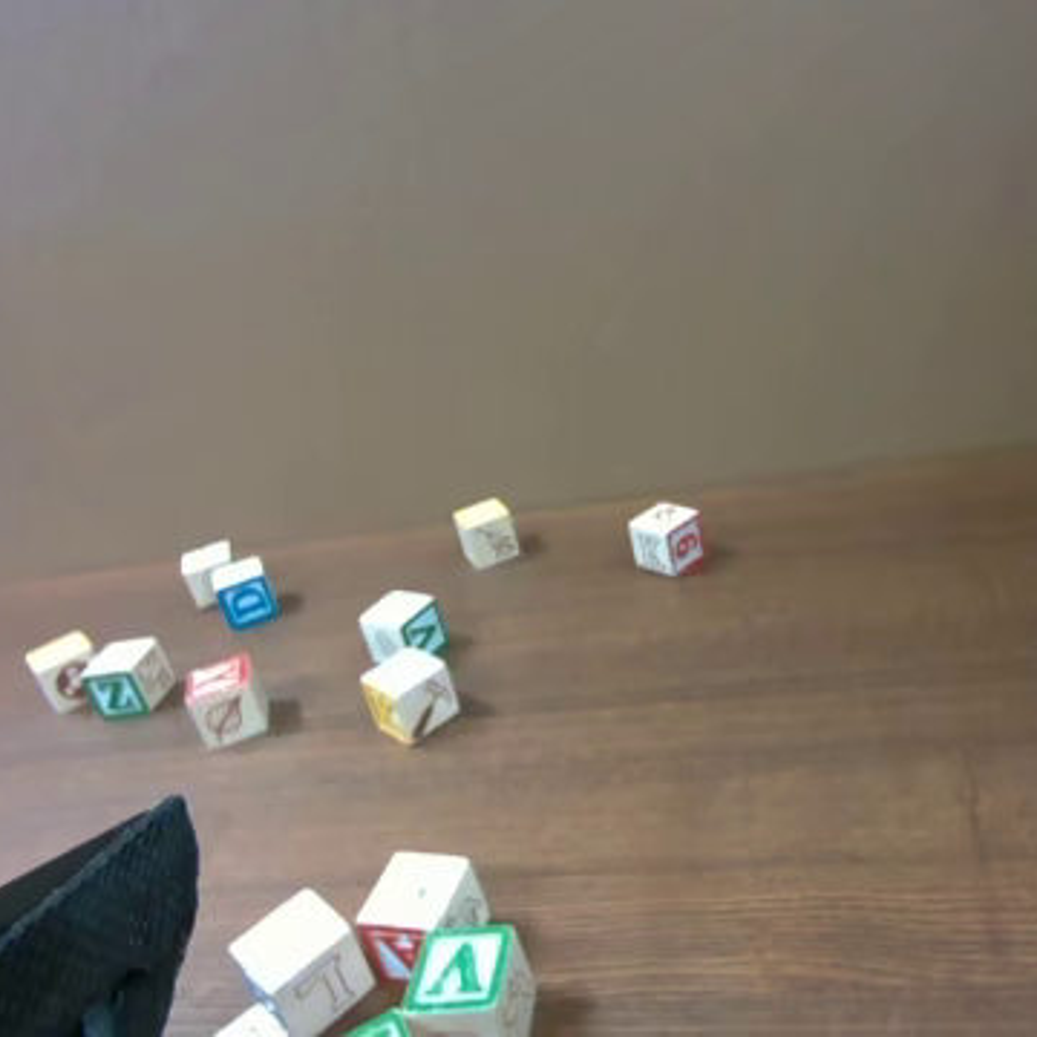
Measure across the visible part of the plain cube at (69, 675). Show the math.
Actual size ≈ 4.1 cm
Edge pixels: (52, 641), (84, 705)
Apparent size = sqrt((84 - 52)^2 + (705 - 641)^2) = 72 px
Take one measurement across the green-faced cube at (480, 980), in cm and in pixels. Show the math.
Actual size ≈ 3.6 cm
Edge pixels: (413, 980), (531, 980)
Apparent size = 531 - 413 = 118 px
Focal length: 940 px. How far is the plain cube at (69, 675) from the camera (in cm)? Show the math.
Distance from the camera = focal length * actual size / apparent size = 940 * 4.1 / 72 = 53.5 cm
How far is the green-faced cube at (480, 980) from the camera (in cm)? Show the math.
Distance from the camera = focal length * actual size / apparent size = 940 * 3.6 / 118 = 28.7 cm
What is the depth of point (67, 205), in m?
0.59
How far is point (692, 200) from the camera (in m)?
0.56
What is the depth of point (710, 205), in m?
0.56
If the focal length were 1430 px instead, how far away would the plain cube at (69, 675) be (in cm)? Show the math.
Distance from the camera = focal length * actual size / apparent size = 1430 * 4.1 / 72 = 81.4 cm
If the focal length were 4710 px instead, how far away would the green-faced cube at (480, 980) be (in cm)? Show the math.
Distance from the camera = focal length * actual size / apparent size = 4710 * 3.6 / 118 = 143.7 cm
